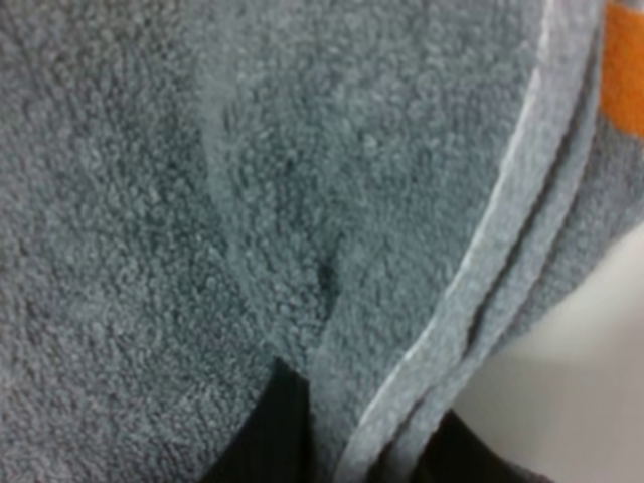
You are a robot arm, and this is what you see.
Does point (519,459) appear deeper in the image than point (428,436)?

yes

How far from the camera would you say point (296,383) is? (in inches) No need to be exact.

4 inches

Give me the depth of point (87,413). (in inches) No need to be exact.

5 inches

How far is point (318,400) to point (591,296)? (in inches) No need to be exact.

2 inches

